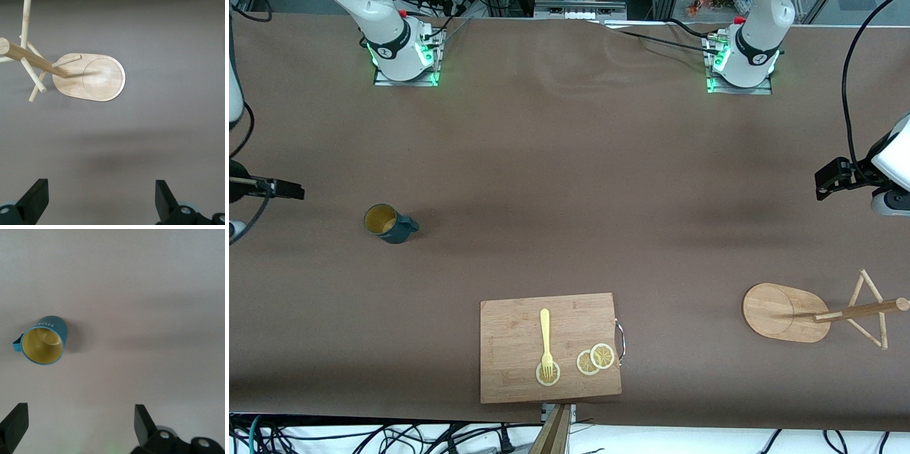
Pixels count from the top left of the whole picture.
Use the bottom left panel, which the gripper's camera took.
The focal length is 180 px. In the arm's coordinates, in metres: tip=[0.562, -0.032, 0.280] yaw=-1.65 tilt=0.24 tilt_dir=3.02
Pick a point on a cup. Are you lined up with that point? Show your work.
Cup: pixel (43, 340)
Where the gripper would land: (90, 325)
Offset right in the image ≈ -0.115 m
Offset up in the image ≈ -0.038 m
Image right, in the arm's axes = (cos(yaw), sin(yaw)) = (cos(-1.65), sin(-1.65)) = (-0.079, -0.997)
Image up, in the arm's axes = (-sin(yaw), cos(yaw)) = (0.997, -0.079)
Move = offset right · image right + offset up · image up = -0.115 · (-0.079, -0.997) + (-0.038) · (0.997, -0.079) = (-0.029, 0.118) m
New position = tip + move = (0.562, -0.032) + (-0.029, 0.118) = (0.533, 0.086) m
Distance to move = √((-0.029)² + 0.118²) = 0.122 m
Lined up (within 0.02 m)? 0.122 ≥ 0.02, so no
